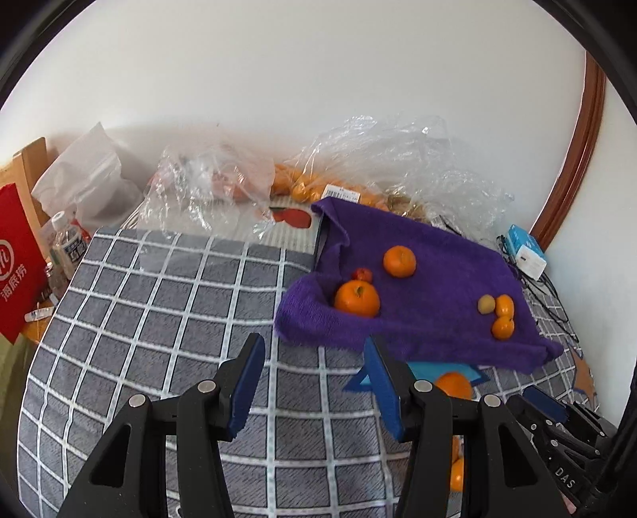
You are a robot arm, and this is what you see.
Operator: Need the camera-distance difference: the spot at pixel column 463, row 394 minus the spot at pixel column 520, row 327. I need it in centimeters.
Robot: roughly -9.2 cm
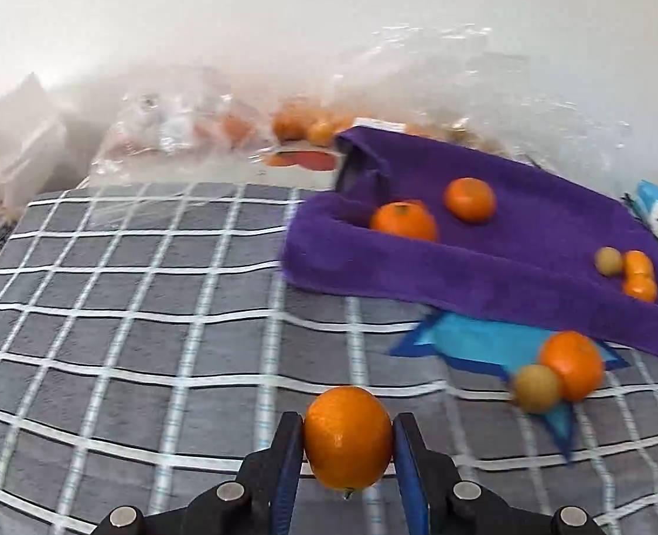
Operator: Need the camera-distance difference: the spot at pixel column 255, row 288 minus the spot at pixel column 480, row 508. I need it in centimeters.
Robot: roughly 13.7 cm
